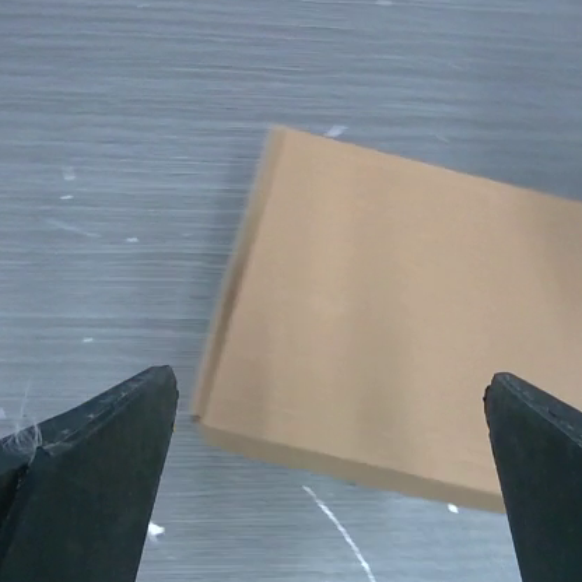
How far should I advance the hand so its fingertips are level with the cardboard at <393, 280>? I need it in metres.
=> 0.133
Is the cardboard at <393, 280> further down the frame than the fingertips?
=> no
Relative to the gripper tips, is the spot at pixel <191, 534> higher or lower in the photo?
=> lower
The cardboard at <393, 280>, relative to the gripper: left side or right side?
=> right
